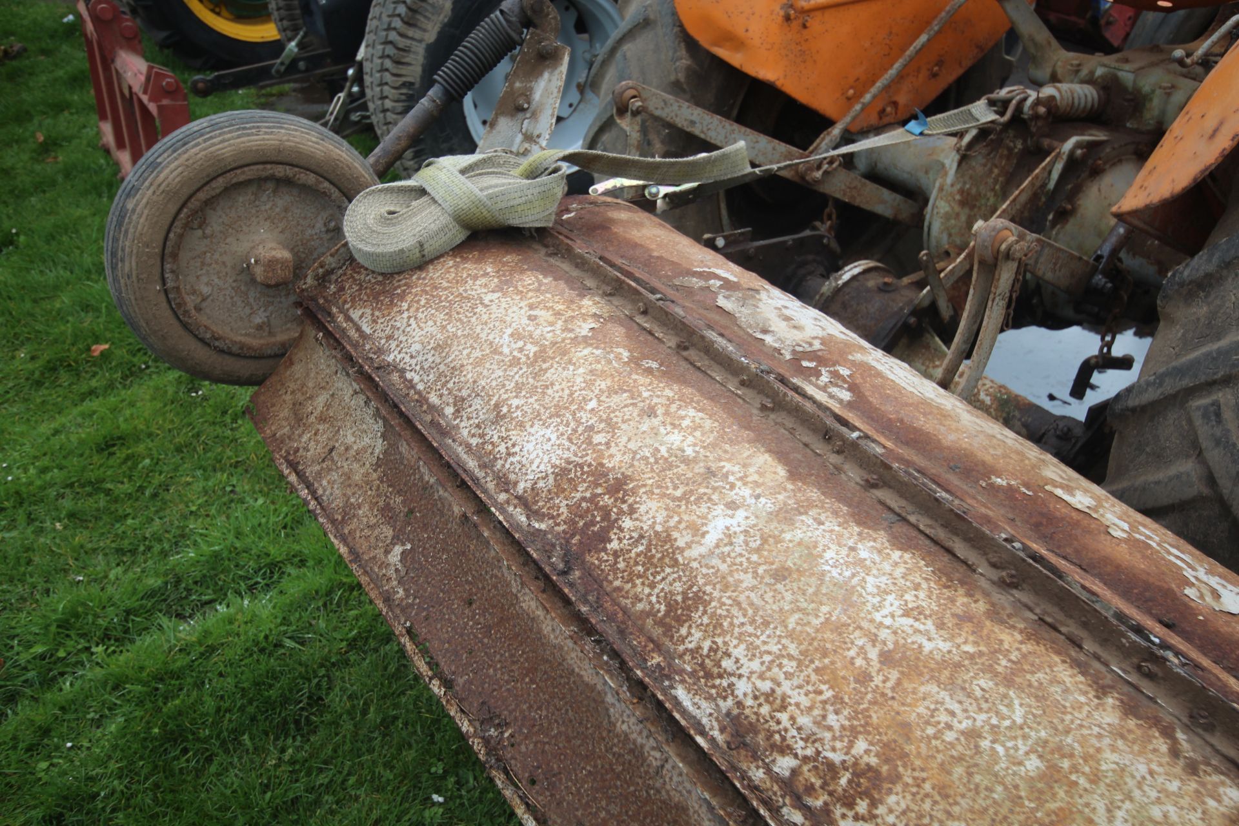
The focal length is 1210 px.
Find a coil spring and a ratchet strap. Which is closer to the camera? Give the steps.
Coil spring: at (479, 53), depth ≈ 238.6 cm
Ratchet strap: at (538, 191), depth ≈ 178.7 cm
Compare the depths: 178.7 < 238.6
Answer: ratchet strap
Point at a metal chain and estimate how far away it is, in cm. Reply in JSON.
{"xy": [1115, 310], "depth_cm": 197.8}
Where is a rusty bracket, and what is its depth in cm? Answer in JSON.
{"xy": [763, 150], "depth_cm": 215.7}
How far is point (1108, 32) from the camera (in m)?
2.91
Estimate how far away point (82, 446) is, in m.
2.58
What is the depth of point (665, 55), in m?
2.23
